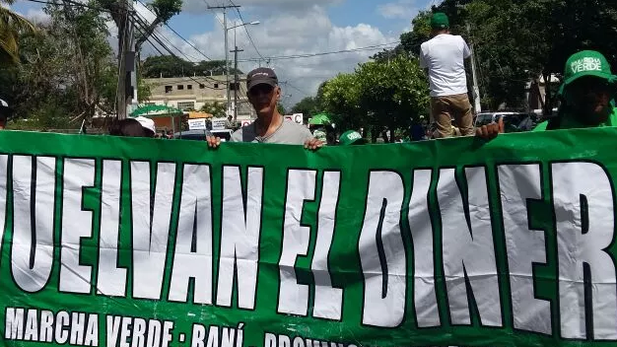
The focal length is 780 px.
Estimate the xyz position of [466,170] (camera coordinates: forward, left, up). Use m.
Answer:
(4.02, -0.81, 0.02)

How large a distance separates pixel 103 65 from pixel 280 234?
3397 centimetres

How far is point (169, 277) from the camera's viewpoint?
4.46 m

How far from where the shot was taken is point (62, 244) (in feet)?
15.0

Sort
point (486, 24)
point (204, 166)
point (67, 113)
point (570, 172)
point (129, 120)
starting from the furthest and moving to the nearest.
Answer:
point (486, 24) → point (67, 113) → point (129, 120) → point (204, 166) → point (570, 172)

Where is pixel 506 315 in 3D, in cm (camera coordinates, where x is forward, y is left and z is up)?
(393, -98, -70)

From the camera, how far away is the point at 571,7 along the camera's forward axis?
2886 cm

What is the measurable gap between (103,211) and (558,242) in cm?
252

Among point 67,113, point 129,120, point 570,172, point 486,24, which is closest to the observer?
point 570,172

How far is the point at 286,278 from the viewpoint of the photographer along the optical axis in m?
4.33

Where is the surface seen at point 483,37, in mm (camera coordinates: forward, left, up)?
(39831, -8867, 6896)

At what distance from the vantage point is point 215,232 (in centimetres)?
446

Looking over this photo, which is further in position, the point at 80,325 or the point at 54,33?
the point at 54,33

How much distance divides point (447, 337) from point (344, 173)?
102cm

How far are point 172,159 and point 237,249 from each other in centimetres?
65

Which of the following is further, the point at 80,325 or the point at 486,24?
the point at 486,24

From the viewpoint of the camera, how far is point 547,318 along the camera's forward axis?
3.83m

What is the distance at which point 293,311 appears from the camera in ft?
14.2

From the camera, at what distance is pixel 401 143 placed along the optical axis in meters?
4.23

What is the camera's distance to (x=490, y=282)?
398 cm

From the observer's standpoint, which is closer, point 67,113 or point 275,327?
point 275,327

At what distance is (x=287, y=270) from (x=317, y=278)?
0.18 metres

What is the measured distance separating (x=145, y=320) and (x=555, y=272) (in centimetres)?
225
